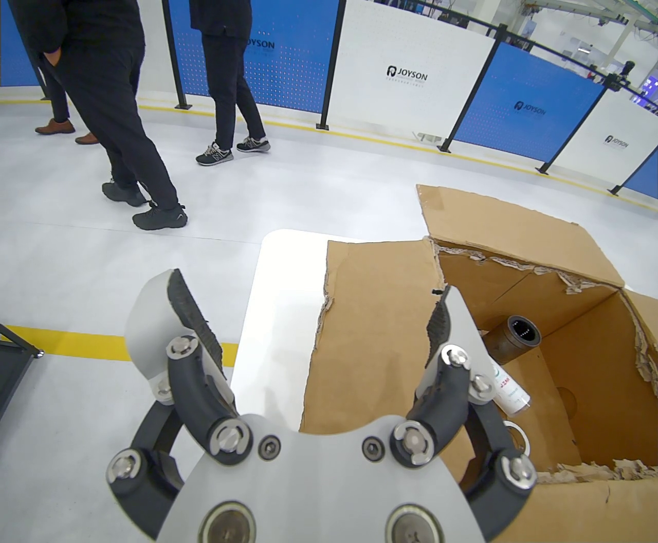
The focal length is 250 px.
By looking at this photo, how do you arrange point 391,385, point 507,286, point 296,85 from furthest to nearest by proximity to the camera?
point 296,85 > point 507,286 > point 391,385

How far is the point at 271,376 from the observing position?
310 millimetres

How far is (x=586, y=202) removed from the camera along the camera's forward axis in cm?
276.4

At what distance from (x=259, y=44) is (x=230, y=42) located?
105.5cm

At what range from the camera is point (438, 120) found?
2515 millimetres

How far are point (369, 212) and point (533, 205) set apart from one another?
1.93m

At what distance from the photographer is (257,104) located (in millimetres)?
2393

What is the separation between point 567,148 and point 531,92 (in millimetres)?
995

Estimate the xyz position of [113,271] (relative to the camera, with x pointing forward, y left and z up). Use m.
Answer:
(1.088, 0.943, 0.025)

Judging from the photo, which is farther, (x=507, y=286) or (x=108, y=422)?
(x=108, y=422)

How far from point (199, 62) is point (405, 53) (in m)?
1.86

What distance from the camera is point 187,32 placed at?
191.0cm

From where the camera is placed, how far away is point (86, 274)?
105.4cm

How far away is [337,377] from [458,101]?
3.19 m

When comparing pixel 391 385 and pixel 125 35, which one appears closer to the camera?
pixel 391 385

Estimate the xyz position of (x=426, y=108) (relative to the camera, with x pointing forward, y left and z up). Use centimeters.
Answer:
(243.9, -110.4, 172.7)

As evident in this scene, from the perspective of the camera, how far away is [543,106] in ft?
7.75

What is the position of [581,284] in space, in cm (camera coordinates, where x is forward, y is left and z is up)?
(30.8, -35.4, -0.9)

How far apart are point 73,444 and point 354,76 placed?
3075 millimetres

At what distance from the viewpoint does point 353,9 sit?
1867mm

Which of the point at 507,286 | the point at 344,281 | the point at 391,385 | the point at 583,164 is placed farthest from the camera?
the point at 583,164

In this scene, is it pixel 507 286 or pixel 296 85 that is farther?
pixel 296 85

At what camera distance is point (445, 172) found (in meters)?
2.43
